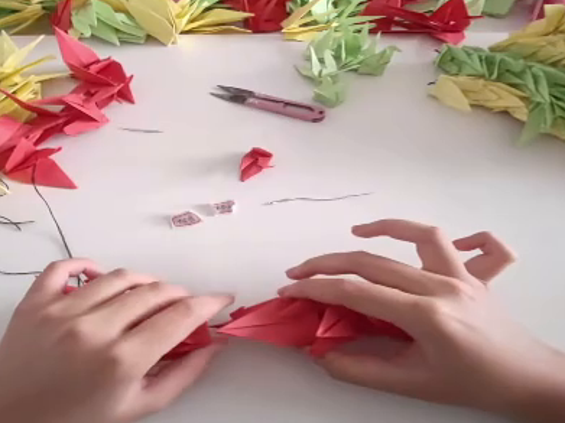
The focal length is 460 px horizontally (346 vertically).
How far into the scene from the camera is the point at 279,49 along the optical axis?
17.89 inches

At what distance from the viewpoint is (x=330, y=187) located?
1.159 ft

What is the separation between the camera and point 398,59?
46.3 centimetres

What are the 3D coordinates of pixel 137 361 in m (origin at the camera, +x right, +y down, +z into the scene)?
(-0.063, 0.085, 0.193)

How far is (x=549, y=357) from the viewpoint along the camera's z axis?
246mm

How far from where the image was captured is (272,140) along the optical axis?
1.222ft

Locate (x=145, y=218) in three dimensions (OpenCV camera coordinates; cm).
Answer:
(-9.8, 0.6, 31.3)

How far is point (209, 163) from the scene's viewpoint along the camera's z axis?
35.4cm

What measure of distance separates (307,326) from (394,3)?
1.458 feet

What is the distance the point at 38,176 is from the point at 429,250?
0.909 ft

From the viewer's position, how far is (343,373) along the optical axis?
245 mm

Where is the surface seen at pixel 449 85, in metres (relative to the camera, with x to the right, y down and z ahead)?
(0.138, -0.143, 0.409)

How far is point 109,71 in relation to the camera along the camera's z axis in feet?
1.25

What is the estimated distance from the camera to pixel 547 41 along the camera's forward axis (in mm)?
401

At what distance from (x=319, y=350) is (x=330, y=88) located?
0.28 meters

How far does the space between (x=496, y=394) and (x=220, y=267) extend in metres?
0.16
